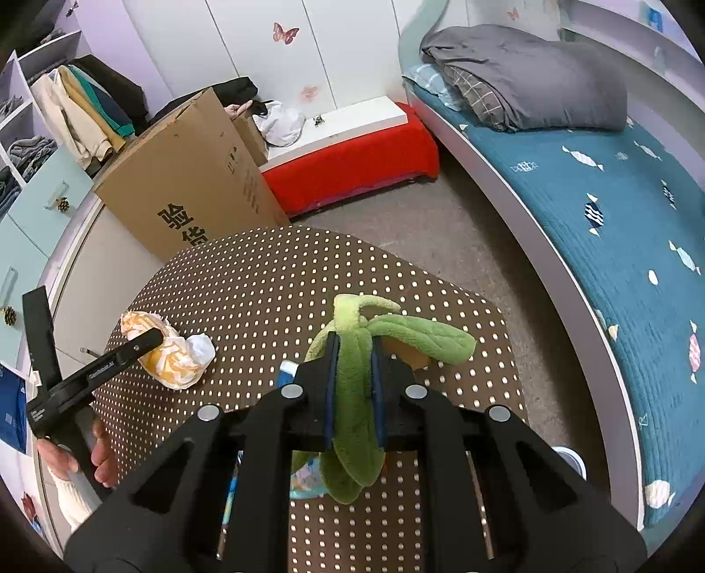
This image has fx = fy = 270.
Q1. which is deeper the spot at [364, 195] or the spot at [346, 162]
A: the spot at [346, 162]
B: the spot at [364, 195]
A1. B

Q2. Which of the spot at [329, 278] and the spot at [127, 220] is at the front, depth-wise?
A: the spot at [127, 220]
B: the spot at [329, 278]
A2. B

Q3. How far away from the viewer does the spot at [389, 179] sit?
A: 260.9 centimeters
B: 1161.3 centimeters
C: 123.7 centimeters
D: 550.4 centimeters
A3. C

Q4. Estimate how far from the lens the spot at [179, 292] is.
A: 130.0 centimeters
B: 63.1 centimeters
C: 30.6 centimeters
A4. C

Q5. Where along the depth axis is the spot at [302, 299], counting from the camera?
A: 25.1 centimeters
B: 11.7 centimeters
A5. A

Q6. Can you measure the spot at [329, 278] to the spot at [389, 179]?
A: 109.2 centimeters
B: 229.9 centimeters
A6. A

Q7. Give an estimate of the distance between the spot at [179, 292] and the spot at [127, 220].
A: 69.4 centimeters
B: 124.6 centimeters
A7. A

